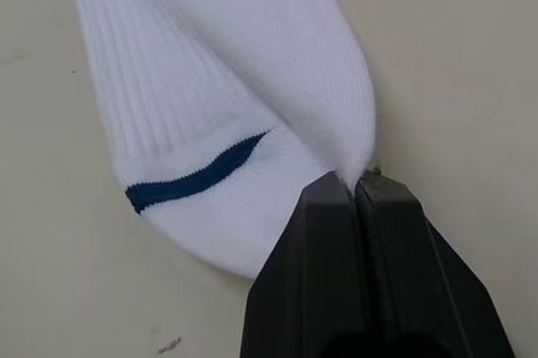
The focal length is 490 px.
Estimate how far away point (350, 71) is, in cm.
12.4
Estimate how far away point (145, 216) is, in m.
0.116
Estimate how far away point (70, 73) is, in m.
0.139
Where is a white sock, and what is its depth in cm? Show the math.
Pixel: (232, 87)
Edge pixels: (91, 71), (338, 10)
Span in pixels = sqrt((338 - 91)^2 + (71 - 10)^2) = 254 px
True span ≈ 7.2 cm
Depth = focal length * true span / span in pixels = 490 * 7.2 / 254 = 13.9 cm
